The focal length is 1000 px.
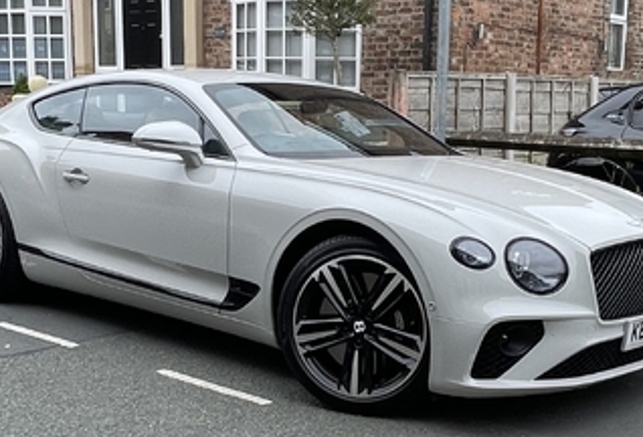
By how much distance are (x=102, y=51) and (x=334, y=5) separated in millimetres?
6178

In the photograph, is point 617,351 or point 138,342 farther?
point 138,342

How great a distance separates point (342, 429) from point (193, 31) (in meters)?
11.3

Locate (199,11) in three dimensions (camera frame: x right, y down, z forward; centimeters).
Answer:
(-178, -303, 1483)

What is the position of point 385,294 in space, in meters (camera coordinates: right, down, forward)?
(0.28, 0.33, 4.39)

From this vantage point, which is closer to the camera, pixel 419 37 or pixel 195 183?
pixel 195 183

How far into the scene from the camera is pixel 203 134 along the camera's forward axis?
212 inches

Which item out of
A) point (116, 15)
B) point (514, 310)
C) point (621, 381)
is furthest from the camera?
point (116, 15)

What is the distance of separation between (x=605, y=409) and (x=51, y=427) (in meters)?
2.49

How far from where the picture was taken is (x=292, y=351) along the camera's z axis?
469 centimetres

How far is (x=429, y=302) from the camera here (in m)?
4.20

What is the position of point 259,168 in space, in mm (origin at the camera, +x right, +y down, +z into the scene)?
(-304, -244, 4998)

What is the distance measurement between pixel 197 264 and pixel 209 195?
360 mm

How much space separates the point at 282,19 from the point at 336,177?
31.0 feet

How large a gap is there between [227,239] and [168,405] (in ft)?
2.85

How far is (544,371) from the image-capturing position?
13.6ft

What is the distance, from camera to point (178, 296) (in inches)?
207

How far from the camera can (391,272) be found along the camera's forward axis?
14.3 feet

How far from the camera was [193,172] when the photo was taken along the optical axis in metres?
5.23

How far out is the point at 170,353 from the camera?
5.49 m

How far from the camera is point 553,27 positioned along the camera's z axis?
14266 millimetres

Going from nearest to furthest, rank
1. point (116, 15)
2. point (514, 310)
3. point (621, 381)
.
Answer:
point (514, 310), point (621, 381), point (116, 15)

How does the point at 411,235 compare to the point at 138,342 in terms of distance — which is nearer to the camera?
the point at 411,235
